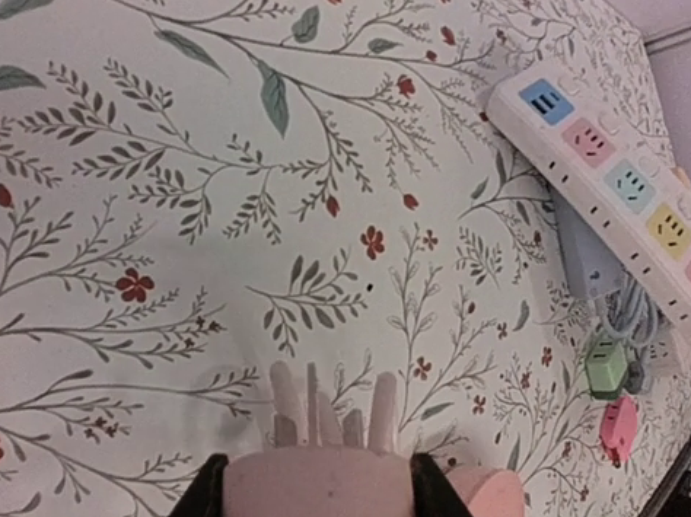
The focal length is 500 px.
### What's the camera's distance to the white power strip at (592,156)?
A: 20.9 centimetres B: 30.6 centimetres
B

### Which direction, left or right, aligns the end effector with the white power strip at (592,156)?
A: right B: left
A

